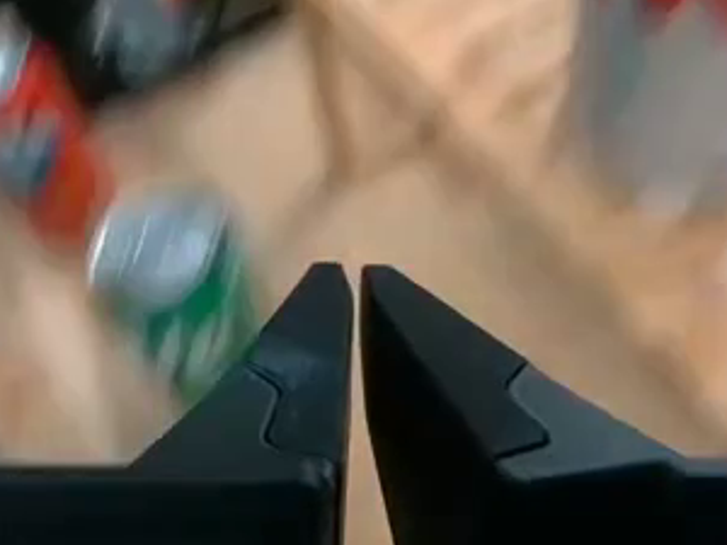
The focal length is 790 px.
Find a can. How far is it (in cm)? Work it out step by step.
Location: (165, 253)
Endpoints: (128, 325), (234, 237)
Apparent size = sqrt((234 - 128)^2 + (325 - 237)^2) = 138 px
True size: about 5.4 cm
Depth = focal length * true size / apparent size = 790 * 5.4 / 138 = 30.9 cm
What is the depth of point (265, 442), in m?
0.061
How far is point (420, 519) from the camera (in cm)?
7.6
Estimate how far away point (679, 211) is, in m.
0.223
